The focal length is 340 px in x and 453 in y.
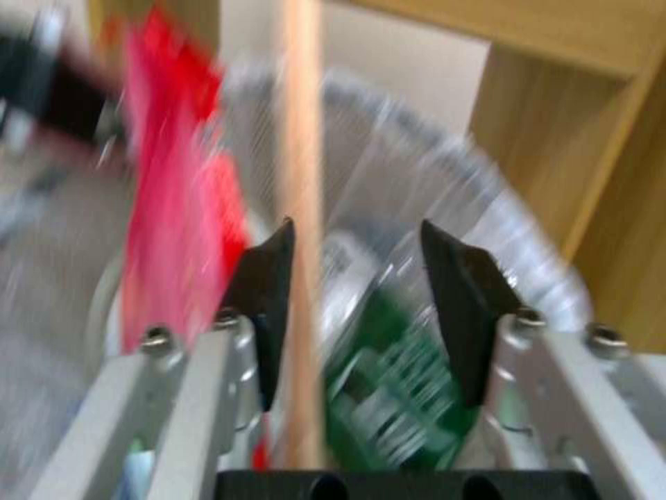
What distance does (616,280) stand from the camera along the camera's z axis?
18.54 inches

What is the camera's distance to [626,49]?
34.5 cm

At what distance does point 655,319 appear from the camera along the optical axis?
412mm

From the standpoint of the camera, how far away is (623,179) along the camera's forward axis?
0.46m

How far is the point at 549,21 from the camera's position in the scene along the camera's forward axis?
336 mm

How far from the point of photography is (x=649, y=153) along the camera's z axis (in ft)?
1.42

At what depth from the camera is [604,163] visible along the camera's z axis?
38.1cm

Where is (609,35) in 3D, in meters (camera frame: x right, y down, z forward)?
(0.285, -0.161, 0.341)

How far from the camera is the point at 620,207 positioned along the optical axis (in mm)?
465

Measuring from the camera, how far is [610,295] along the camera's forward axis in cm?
47.8
